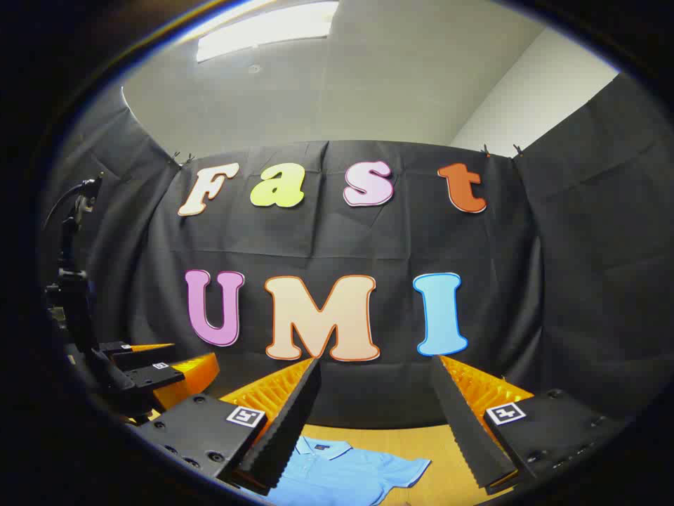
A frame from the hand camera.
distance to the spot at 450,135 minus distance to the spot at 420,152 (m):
1.56
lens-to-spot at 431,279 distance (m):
0.66
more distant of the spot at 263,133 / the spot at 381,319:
spot at 263,133
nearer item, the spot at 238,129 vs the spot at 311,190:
spot at 311,190
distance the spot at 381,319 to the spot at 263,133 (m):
2.88
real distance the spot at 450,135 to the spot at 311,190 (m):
2.85
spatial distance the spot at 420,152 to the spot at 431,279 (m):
0.71
